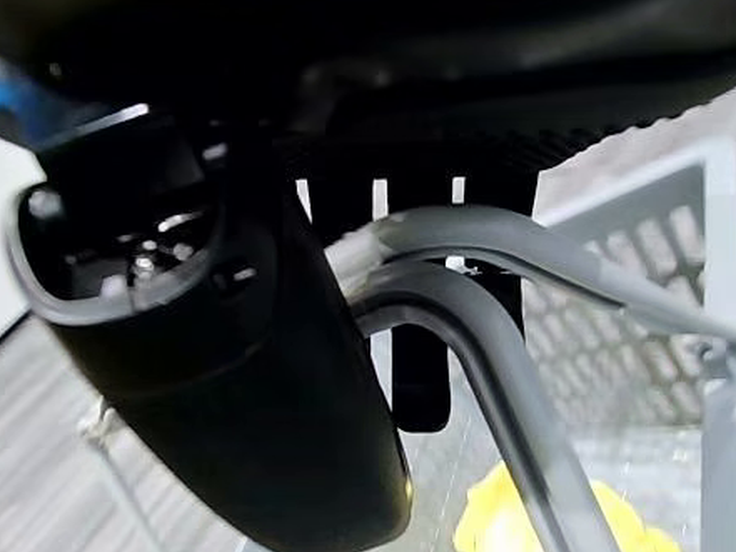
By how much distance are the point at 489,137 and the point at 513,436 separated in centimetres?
4.8

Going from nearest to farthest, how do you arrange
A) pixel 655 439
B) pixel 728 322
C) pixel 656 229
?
pixel 728 322 < pixel 656 229 < pixel 655 439

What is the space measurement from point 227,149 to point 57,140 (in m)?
0.018

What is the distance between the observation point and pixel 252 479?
63mm

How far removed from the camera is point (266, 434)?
0.059m

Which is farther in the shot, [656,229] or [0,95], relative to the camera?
[656,229]

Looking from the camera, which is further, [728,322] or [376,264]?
[728,322]

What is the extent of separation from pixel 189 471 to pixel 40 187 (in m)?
0.038

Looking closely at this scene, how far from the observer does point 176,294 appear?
0.051 meters

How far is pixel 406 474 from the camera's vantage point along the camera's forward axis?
0.076 metres

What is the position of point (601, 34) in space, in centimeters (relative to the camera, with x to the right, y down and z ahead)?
(2.3, -2.3, 5.1)

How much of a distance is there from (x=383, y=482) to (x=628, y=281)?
102 mm

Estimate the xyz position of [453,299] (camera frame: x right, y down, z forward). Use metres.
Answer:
(0.014, 0.004, 0.084)

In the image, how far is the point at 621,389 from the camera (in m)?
0.350

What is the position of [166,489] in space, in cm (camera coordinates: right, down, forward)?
(-45.0, 47.5, 108.2)

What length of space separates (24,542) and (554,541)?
5.168 ft

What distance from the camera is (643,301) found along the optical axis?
15.0cm

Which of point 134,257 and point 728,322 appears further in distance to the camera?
point 728,322

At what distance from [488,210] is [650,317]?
0.100 meters

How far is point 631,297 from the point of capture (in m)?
0.141

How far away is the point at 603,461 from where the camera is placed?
349 millimetres

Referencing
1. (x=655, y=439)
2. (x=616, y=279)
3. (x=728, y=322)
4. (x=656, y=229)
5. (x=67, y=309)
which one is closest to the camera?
(x=67, y=309)

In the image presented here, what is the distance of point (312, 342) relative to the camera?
0.057 metres
